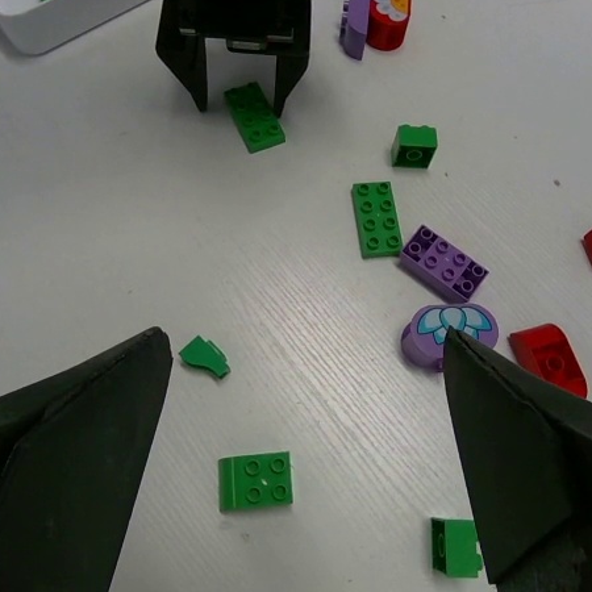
- Determine how far the end effector tips are from the purple brick at column 430, row 259.
- Roughly 26.0 centimeters.
- Which direction and how far sideways to align the fingertips with the green lego at column 255, row 480?
- Left 3.9 centimeters.
- If the gripper moves 4.8 centimeters in the direction it points, is it still short of the green lego at column 255, row 480, or not?
- No.
